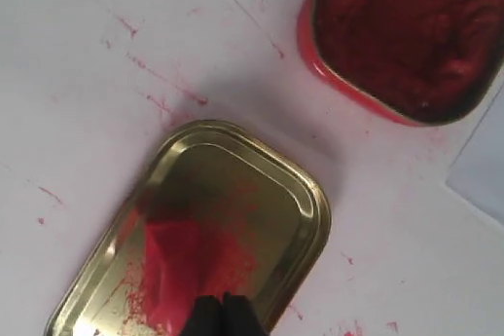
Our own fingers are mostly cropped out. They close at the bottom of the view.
**Question:** how far from the red imprint at (281, 54) are the gripper tips right now
**Answer:** 0.131 meters

